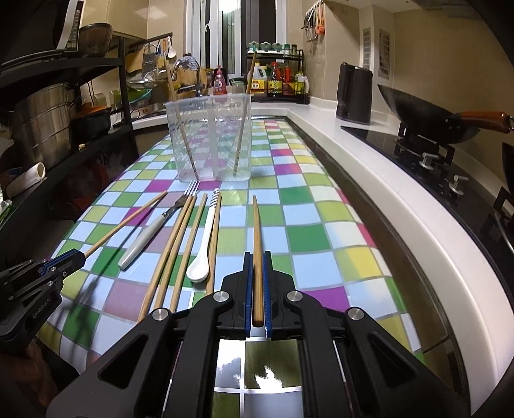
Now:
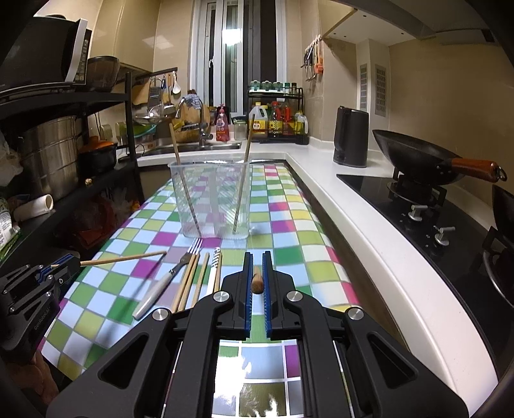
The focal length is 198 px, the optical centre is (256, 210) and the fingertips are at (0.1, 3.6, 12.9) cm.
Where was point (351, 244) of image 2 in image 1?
[362, 185]
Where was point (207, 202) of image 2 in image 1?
[205, 150]
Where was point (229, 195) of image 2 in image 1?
[228, 144]
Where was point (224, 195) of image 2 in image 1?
[223, 144]
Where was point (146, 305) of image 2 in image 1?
[134, 251]
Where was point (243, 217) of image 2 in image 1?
[244, 162]
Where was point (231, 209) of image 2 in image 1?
[231, 155]
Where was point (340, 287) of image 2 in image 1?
[354, 227]
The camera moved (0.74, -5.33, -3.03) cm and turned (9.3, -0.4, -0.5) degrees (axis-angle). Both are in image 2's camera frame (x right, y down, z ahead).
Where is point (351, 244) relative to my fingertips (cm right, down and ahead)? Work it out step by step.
Match in image 1: (362, 185)
Lens distortion: too large to triangulate
Estimated depth: about 33.2 cm
Right of the camera: about 17.5 cm
Down from the camera: about 6.2 cm
From the fingertips = (right, down, depth) - fingertips = (17.5, 6.2, 33.2) - (0.1, 3.6, 12.9) = (17.4, 2.6, 20.3) cm
Would the fingertips close on that exact spot? no
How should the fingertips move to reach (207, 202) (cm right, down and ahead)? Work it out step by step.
Match in image 1: (205, 150)
Lens distortion: too large to triangulate
Estimated depth: about 36.8 cm
Right of the camera: about -9.5 cm
Down from the camera: about -1.6 cm
From the fingertips = (right, down, depth) - fingertips = (-9.5, -1.6, 36.8) - (0.1, 3.6, 12.9) = (-9.6, -5.2, 23.9) cm
Would the fingertips close on that exact spot? no
